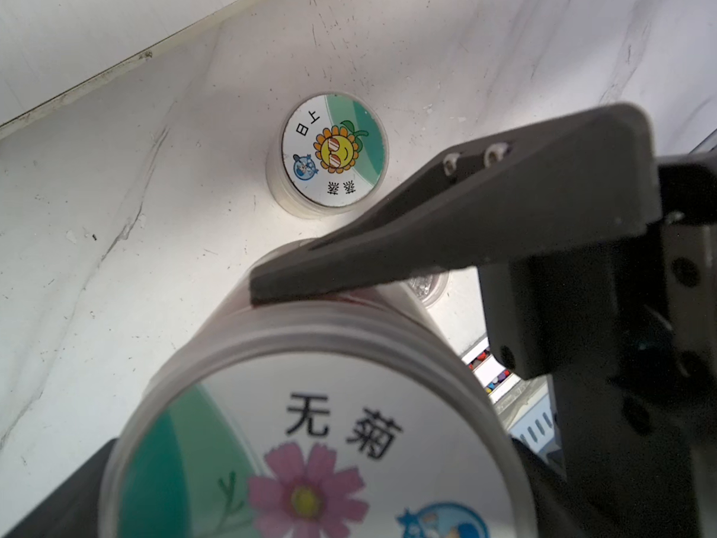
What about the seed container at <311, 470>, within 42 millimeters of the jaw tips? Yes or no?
yes
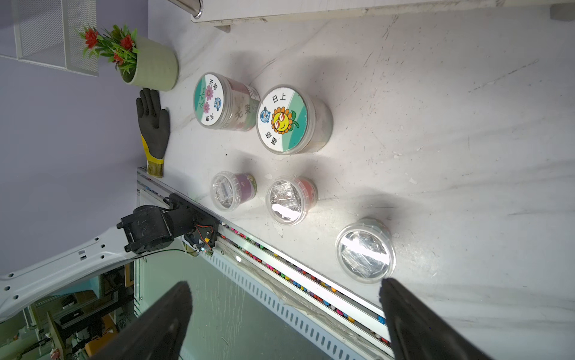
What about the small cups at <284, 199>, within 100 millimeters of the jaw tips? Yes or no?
no
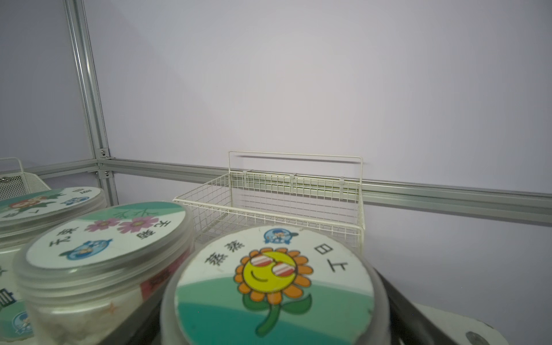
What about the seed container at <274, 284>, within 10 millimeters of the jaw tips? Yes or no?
no
